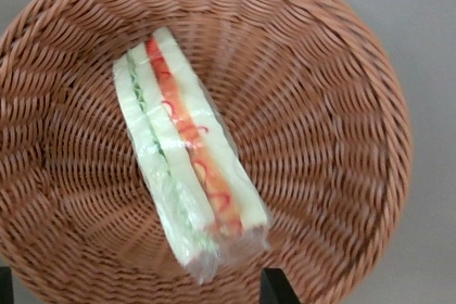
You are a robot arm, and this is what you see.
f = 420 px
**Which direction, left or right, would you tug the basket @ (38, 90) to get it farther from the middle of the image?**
left

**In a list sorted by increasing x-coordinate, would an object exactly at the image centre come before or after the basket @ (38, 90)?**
after

